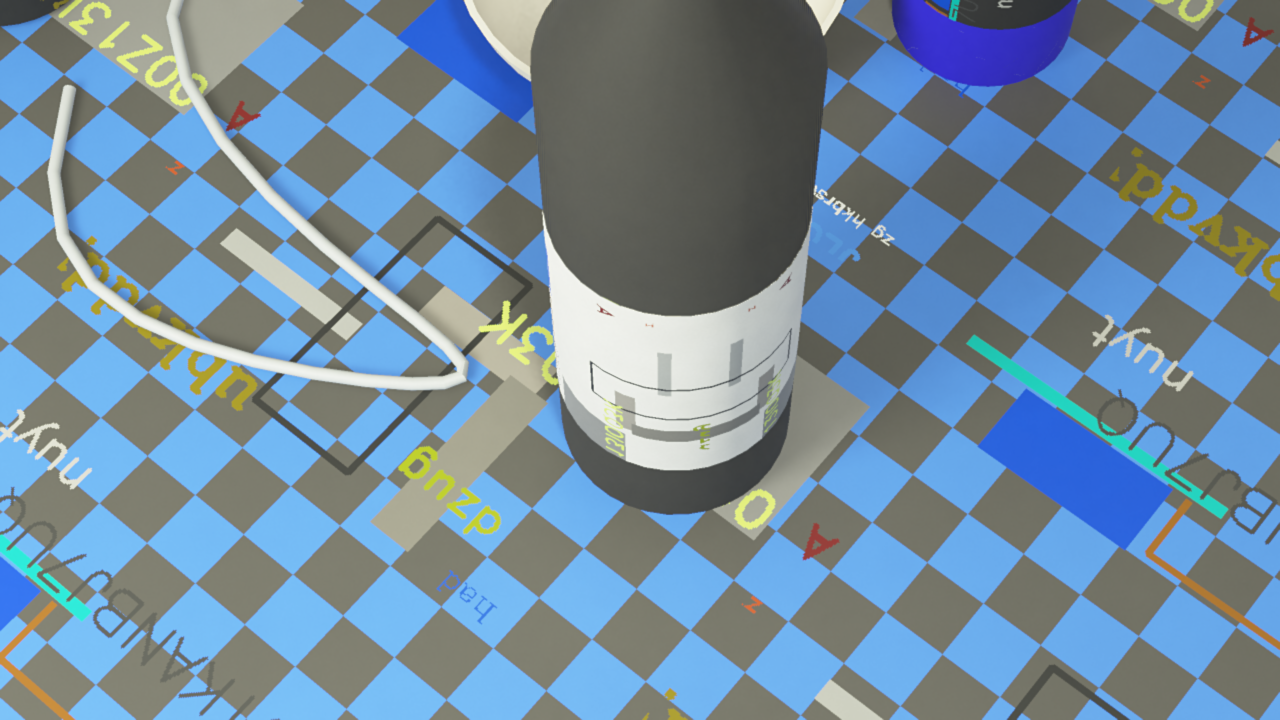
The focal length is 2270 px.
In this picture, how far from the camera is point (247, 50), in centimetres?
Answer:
95.8 centimetres
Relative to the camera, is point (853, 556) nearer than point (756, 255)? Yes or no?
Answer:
no
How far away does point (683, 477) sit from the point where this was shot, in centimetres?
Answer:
82.7 centimetres
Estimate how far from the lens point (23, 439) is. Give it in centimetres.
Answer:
87.4 centimetres
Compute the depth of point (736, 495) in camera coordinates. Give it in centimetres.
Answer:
85.6 centimetres
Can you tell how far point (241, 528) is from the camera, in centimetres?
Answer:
85.6 centimetres
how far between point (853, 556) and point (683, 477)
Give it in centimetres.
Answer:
7.4 centimetres
